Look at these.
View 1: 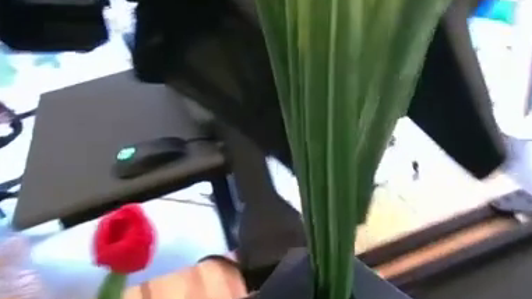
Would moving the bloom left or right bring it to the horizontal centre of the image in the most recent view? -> right
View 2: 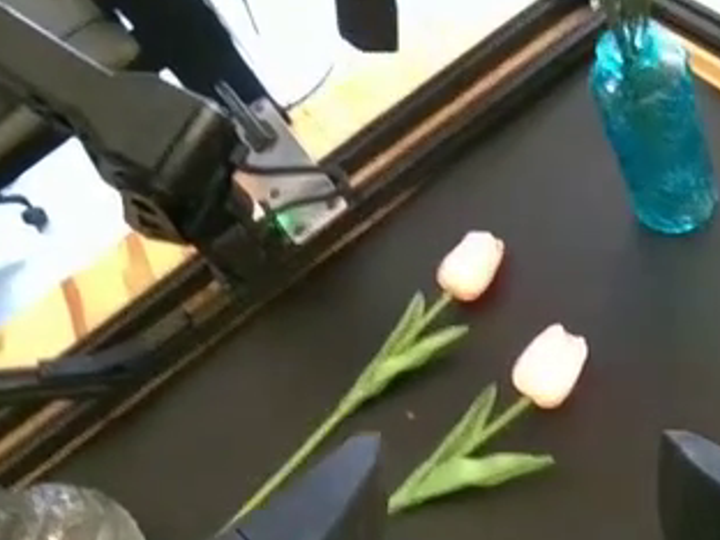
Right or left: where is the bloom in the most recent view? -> right
